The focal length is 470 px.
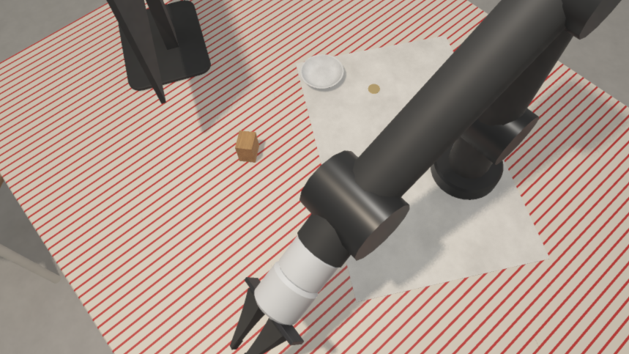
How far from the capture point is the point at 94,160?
2.867 ft

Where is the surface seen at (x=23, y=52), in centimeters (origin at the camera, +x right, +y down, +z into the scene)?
(-62.4, -26.7, 100.5)

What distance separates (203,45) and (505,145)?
64.4cm

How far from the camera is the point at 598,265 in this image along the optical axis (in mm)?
754

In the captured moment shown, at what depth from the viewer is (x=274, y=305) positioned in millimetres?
565

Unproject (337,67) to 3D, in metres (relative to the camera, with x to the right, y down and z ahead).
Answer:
(0.047, -0.221, 0.944)

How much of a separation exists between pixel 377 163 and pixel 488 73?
14.7 centimetres

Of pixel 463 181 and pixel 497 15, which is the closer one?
pixel 497 15

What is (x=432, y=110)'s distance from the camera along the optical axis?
0.50 meters

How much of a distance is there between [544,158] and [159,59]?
776 millimetres

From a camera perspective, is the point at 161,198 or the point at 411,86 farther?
the point at 411,86

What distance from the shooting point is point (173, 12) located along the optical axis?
1034 millimetres

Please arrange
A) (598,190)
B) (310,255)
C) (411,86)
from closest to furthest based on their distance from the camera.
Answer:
(310,255)
(598,190)
(411,86)

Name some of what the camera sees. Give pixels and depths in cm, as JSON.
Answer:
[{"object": "bowl", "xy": [321, 71], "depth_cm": 94.9}, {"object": "monitor", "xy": [171, 50], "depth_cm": 98.2}, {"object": "block", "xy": [247, 146], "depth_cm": 82.3}]

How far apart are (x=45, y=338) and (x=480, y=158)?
145.8 centimetres

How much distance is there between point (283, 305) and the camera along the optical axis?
0.56m

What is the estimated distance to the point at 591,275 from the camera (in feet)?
2.45

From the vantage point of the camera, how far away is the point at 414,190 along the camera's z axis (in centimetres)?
82.4
